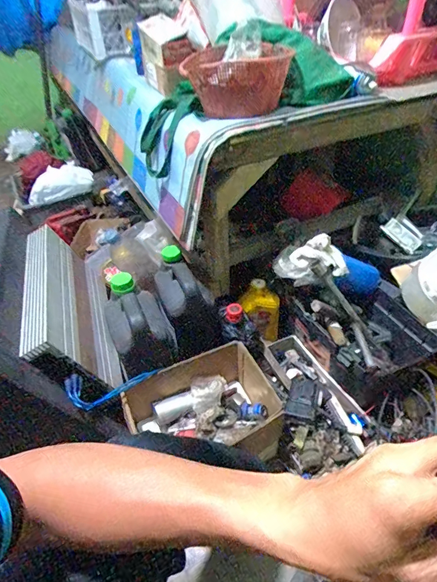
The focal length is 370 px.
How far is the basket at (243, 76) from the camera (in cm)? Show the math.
Opposite edges: (178, 69), (290, 64)
Real span ~ 22.2 cm
Apparent span = sqrt((290 - 178)**2 + (69 - 64)**2) = 112 px
Depth = focal length * real span / apparent span = 370 * 22.2 / 112 = 73.3 cm
